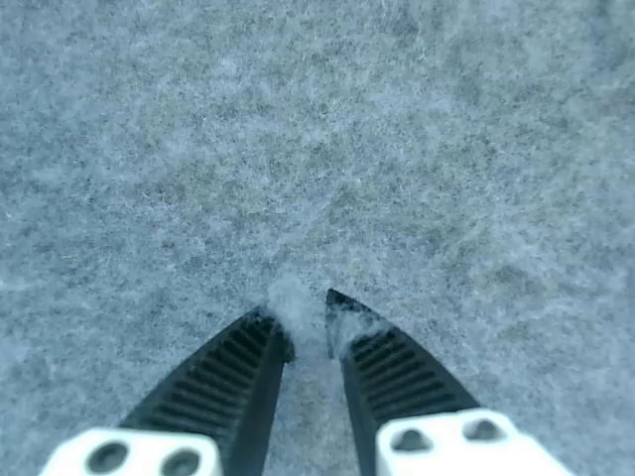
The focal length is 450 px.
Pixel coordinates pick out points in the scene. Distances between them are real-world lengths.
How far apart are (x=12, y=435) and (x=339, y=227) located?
0.402 ft

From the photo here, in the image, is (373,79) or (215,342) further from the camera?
(373,79)

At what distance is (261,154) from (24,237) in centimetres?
8.1

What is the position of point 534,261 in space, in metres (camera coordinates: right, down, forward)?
(0.063, 0.007, 0.130)

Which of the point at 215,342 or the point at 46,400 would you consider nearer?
the point at 215,342

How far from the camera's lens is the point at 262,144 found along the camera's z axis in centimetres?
13.9

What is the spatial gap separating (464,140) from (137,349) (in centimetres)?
11.8

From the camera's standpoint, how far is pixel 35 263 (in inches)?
5.66

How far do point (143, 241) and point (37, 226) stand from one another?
0.04 m

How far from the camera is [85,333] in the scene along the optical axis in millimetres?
141

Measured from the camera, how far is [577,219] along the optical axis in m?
0.13

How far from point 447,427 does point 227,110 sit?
0.11 meters

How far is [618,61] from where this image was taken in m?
0.13

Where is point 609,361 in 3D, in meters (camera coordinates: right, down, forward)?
(0.082, 0.035, 0.127)

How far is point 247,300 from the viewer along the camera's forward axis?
137 mm

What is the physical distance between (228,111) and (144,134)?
2.8 cm

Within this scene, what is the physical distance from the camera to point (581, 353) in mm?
127

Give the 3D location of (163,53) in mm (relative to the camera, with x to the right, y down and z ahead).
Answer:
(-49, -59, 144)

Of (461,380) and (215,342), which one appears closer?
(215,342)

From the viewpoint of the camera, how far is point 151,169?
5.60 inches

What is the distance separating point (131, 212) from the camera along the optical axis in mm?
142
